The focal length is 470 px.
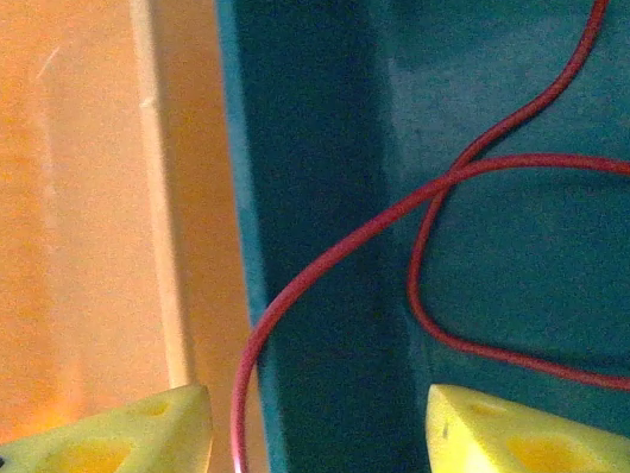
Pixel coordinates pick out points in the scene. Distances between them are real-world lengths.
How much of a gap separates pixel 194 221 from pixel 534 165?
94 millimetres

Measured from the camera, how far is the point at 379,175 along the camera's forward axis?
0.147 meters

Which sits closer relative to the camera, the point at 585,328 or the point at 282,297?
the point at 282,297

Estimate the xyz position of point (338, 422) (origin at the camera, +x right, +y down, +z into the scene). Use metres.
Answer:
(0.006, 0.046, 0.116)

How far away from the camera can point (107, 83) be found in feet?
0.712

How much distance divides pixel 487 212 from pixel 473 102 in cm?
3.3

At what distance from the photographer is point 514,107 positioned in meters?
0.133

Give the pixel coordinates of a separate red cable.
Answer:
(447, 180)

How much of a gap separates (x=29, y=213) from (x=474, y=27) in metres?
0.220

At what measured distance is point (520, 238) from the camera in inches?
5.27

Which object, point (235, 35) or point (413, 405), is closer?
point (235, 35)

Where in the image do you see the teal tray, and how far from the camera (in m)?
(306,120), 0.120 m

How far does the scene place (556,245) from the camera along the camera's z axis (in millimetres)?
129

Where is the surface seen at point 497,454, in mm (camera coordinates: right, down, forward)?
(25, 30, 65)

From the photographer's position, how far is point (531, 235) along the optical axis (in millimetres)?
132

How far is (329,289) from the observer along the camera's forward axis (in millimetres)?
120

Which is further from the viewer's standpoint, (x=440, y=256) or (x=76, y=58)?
(x=76, y=58)

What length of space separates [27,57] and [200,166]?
0.169 meters

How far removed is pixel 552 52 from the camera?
0.419 feet
